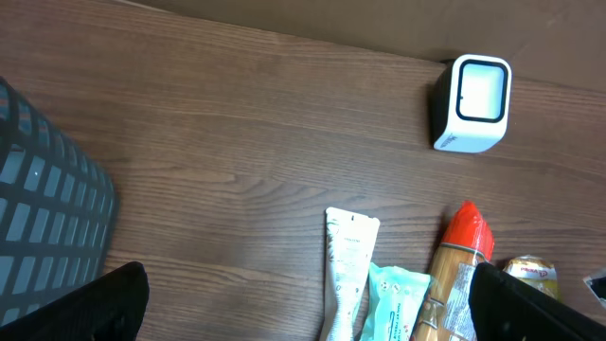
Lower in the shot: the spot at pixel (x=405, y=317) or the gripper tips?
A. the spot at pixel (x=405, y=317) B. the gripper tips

A.

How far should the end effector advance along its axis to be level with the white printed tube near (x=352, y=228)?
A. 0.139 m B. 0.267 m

B.

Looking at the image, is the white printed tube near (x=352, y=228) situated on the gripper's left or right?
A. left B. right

B.

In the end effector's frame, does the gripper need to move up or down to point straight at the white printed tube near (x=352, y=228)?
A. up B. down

B.

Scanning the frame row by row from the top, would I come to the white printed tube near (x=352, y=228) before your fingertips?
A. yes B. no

A.

